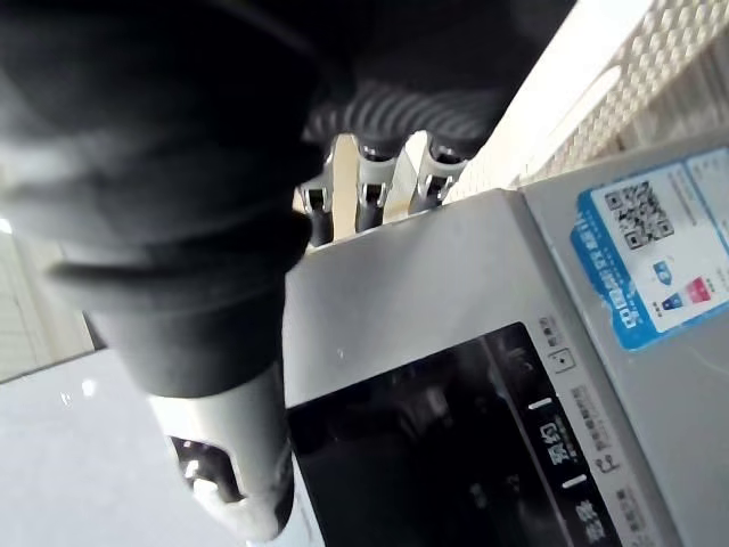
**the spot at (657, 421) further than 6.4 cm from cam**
yes

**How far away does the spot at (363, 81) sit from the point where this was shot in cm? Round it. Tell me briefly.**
Approximately 6 cm.

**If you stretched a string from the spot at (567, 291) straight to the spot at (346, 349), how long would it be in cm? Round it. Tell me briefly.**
I'd say 10 cm.

